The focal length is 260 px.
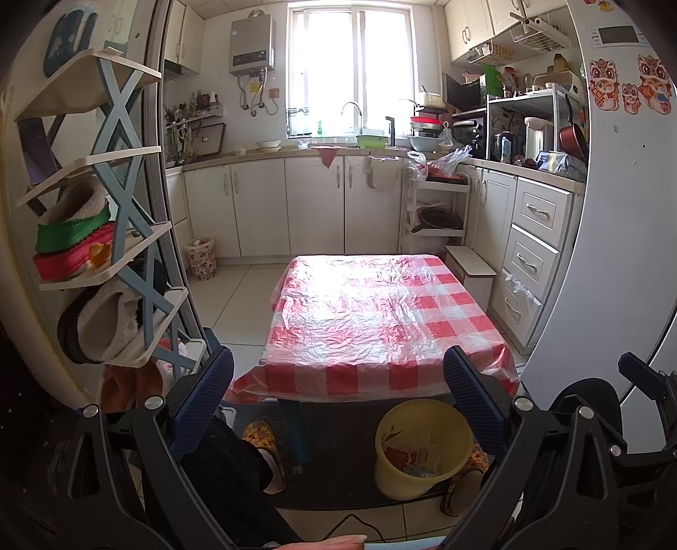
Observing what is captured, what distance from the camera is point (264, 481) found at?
419 millimetres

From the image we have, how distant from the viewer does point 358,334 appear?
52.6cm

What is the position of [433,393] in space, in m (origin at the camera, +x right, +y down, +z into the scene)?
(0.183, 0.224, 0.432)

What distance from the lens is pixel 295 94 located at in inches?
69.63

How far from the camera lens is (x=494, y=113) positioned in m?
1.204

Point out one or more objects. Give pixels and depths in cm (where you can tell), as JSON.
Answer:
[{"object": "white fridge", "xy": [613, 253]}, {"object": "yellow bucket", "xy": [423, 453], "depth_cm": 54.9}, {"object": "shoe rack", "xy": [121, 189], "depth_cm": 28.5}, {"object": "red-and-white checked cloth", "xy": [381, 313], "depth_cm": 59.2}]

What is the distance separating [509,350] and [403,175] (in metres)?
1.296

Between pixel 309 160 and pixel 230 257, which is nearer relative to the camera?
pixel 309 160

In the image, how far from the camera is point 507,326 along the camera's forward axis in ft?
3.356

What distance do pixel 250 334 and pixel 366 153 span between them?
48.19 inches

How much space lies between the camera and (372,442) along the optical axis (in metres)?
0.689

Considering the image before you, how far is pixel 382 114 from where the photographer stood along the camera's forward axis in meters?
1.841

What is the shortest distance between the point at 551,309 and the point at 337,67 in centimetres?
223.9

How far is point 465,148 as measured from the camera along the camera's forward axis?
4.294 feet

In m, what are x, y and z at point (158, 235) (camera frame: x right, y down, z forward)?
(-0.341, -0.076, 0.411)

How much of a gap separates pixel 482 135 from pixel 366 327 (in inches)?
61.58

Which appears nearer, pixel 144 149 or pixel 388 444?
pixel 144 149

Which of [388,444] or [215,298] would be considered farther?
[215,298]
